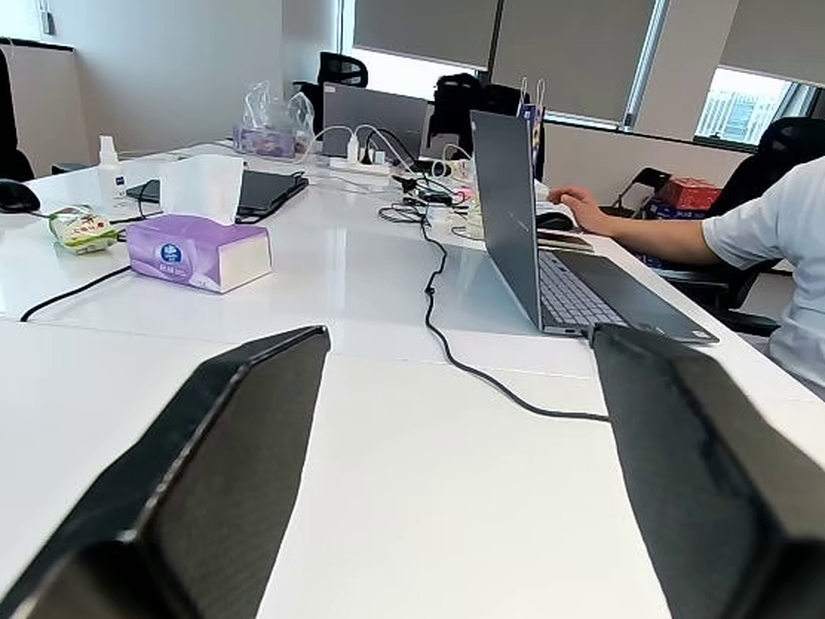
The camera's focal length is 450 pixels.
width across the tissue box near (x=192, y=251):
8.0 centimeters
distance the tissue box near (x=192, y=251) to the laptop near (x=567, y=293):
49.7 centimeters
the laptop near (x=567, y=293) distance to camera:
68.4 centimeters
